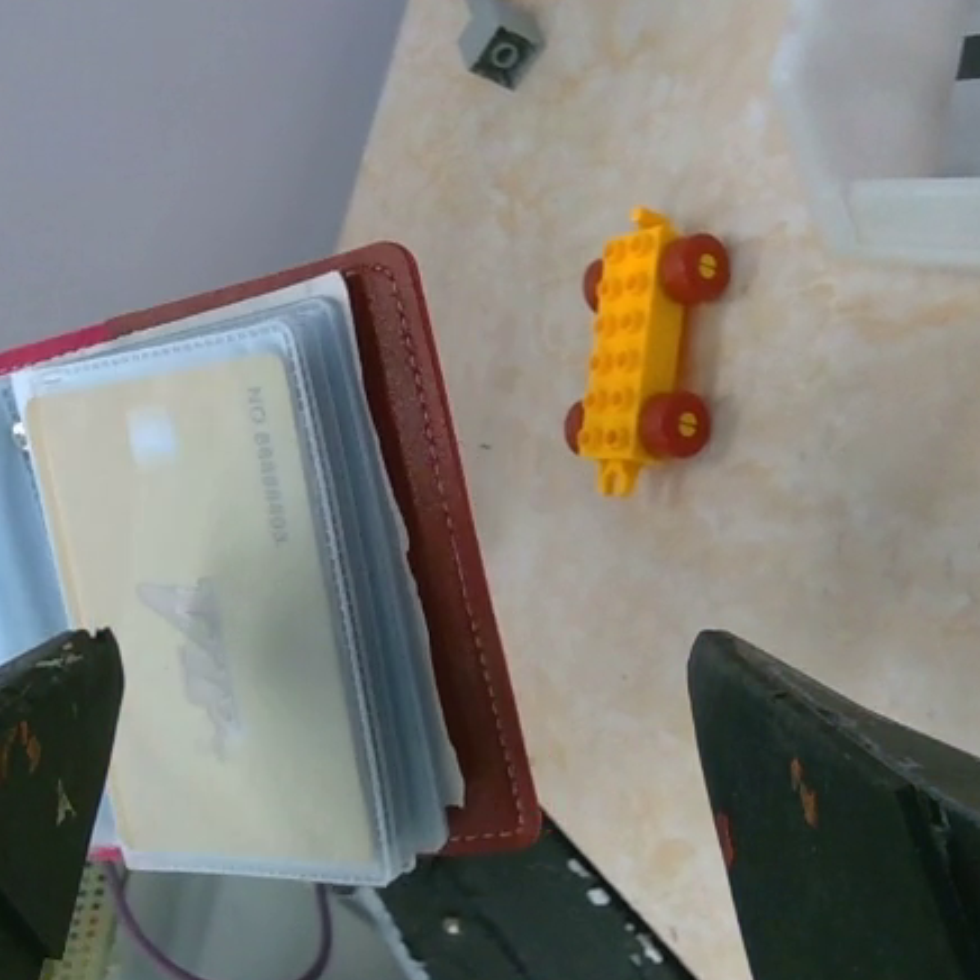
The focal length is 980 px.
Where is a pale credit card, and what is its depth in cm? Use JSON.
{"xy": [167, 450], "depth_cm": 15.3}
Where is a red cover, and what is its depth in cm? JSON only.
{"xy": [497, 819], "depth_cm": 16.4}
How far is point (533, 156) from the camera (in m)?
0.52
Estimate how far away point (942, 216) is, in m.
0.28
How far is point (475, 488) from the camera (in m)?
0.52
